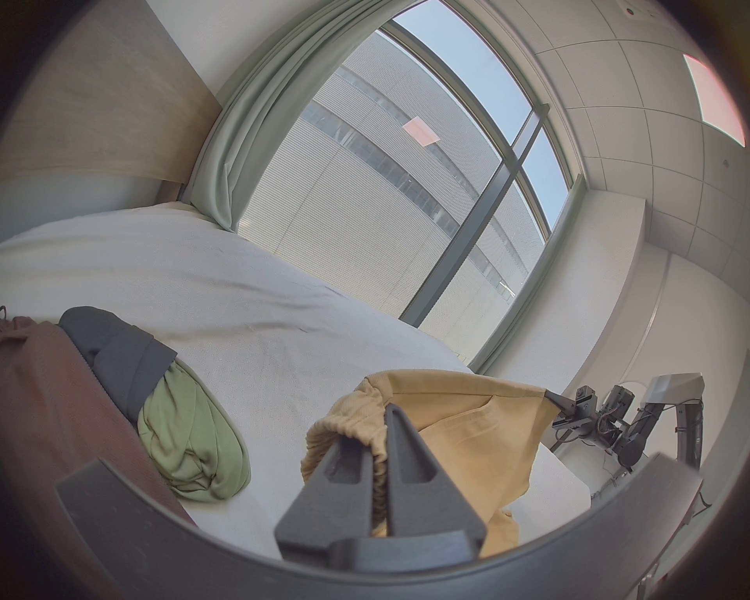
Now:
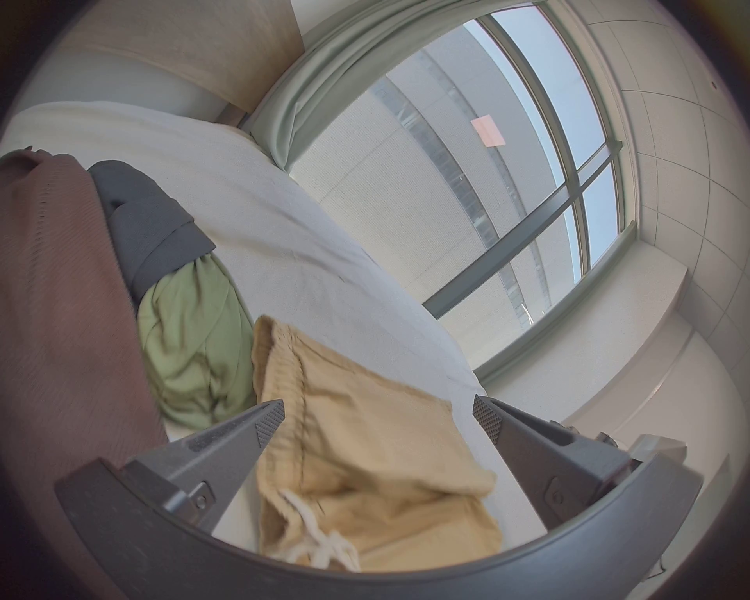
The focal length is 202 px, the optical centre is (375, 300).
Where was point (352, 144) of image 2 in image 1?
[290, 184]
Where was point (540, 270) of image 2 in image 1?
[507, 244]
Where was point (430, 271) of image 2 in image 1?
[401, 279]
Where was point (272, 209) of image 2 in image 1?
[224, 284]
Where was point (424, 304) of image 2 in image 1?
[402, 314]
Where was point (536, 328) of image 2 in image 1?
[519, 300]
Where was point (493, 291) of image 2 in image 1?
[469, 276]
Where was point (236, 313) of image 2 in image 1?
[206, 408]
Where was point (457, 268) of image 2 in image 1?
[426, 269]
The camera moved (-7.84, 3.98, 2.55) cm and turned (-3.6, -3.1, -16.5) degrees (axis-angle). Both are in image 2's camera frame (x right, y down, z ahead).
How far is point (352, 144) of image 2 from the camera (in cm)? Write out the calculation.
Match in image 1: (290, 184)
Lens distortion: too large to triangulate
Depth ≈ 88.2 cm
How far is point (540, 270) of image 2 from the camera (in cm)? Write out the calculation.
Match in image 1: (507, 244)
Lens distortion: too large to triangulate
Depth ≈ 141.4 cm
